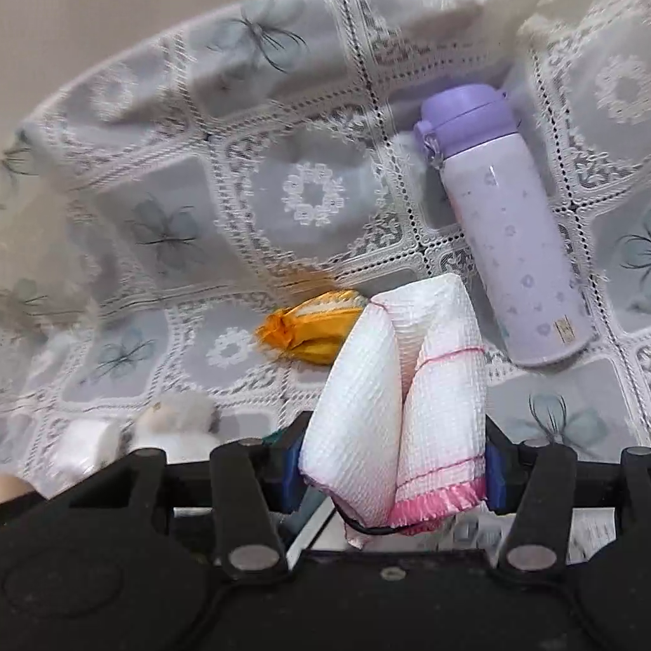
Considering only the purple bottle at (508, 244) and the pink hem, is the pink hem in the background or the foreground?
=> the foreground
Suppose the pink hem moved straight down the image without any sideways drift. Would it end up in the right half of the frame?
=> yes
If a radar at the camera scanned the scene, which of the pink hem or the purple bottle at (508, 244) would give the shorter echo delay?
=> the pink hem
